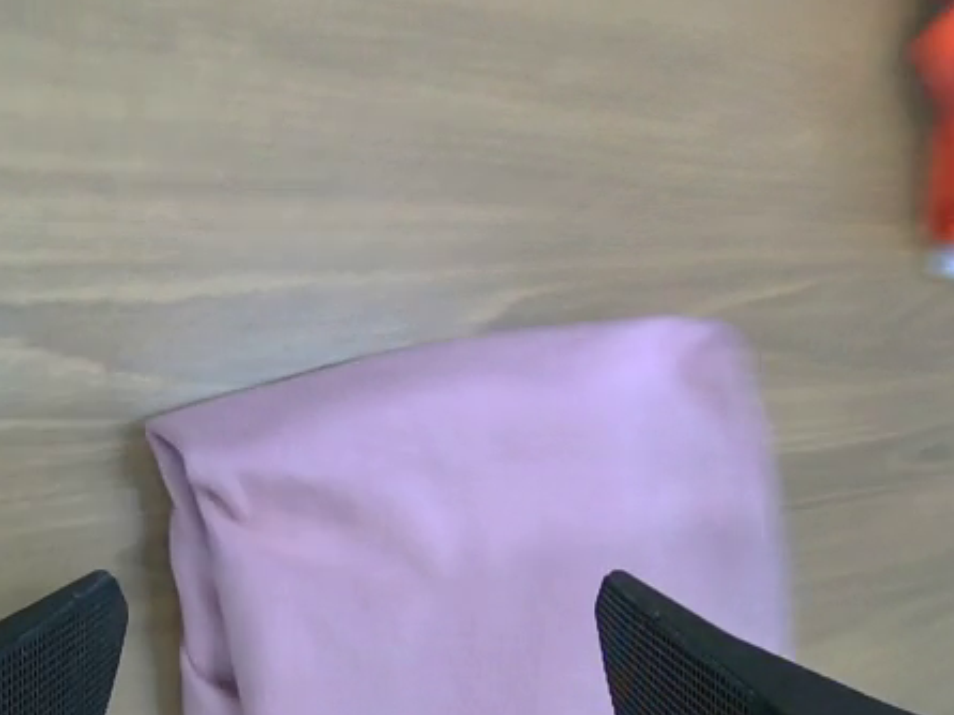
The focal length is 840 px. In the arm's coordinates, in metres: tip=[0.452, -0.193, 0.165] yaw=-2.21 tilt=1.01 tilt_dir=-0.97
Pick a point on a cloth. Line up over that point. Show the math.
Cloth: at (401, 527)
Where the gripper would land: (194, 568)
Offset right in the image ≈ 0.064 m
Offset up in the image ≈ 0.013 m
Image right, in the arm's axes = (cos(yaw), sin(yaw)) = (cos(-2.21), sin(-2.21)) = (-0.597, -0.803)
Image up, in the arm's axes = (-sin(yaw), cos(yaw)) = (0.803, -0.597)
Move = offset right * image right + offset up * image up = 0.064 * (-0.597, -0.803) + 0.013 * (0.803, -0.597) = (-0.028, -0.059) m
New position = tip + move = (0.452, -0.193) + (-0.028, -0.059) = (0.424, -0.252) m
Length of the move = sqrt((-0.028)^2 + (-0.059)^2) = 0.065 m
Already lined up (within 0.02 m)? 0.065 >= 0.02, so no
